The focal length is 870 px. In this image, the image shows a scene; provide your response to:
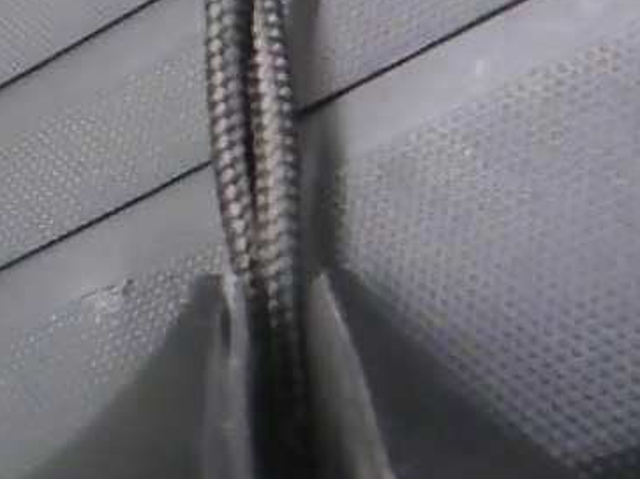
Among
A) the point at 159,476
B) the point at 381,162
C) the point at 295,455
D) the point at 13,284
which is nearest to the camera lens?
the point at 159,476

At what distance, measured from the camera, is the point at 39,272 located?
16.1cm

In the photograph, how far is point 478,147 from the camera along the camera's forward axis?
0.436 feet

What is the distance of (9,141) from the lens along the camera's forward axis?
0.171 metres

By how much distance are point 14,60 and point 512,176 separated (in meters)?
0.106

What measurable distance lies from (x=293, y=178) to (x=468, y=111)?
3.0cm

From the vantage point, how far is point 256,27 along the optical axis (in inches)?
5.21

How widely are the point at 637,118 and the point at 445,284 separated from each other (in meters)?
0.036

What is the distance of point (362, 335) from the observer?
9.8 cm

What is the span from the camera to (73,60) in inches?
6.69

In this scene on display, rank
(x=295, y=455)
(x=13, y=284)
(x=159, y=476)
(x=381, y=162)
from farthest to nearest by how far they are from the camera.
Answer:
(x=13, y=284), (x=381, y=162), (x=295, y=455), (x=159, y=476)

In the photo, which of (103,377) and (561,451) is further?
(103,377)

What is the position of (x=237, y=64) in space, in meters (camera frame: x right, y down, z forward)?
(-0.013, -0.027, 0.130)

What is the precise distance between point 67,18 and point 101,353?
0.227 ft

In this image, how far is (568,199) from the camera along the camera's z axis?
12.6 centimetres

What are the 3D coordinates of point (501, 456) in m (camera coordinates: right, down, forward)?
(0.015, 0.017, 0.074)

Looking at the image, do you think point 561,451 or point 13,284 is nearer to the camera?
point 561,451

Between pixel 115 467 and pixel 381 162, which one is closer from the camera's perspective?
pixel 115 467

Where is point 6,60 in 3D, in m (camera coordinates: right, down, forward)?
(-0.066, -0.037, 0.176)

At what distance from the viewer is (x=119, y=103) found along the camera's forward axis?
16.3cm

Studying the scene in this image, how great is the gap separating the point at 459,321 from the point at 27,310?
80 mm

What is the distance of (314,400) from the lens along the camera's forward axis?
121mm

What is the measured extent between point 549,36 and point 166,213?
71 millimetres
